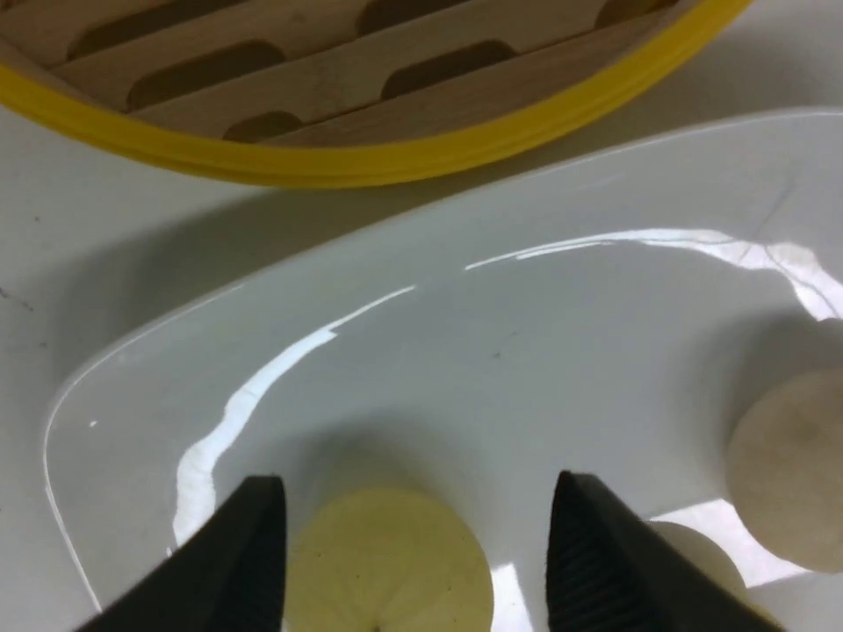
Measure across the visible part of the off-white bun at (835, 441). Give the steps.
Actual span ≈ 4.8 cm
Opposite edges: (835, 369), (835, 572)
Span in the image = 572 − 369 = 203 px
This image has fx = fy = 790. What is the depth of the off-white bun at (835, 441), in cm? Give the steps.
Distance = focal length × actual span ÷ span in the image = 790 × 4.8 ÷ 203 = 18.7 cm
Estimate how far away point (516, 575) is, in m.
0.23
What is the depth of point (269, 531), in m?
0.10
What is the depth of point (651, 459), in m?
0.22
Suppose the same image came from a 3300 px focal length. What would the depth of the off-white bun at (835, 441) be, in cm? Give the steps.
Distance = focal length × actual span ÷ span in the image = 3300 × 4.8 ÷ 203 = 78.0 cm
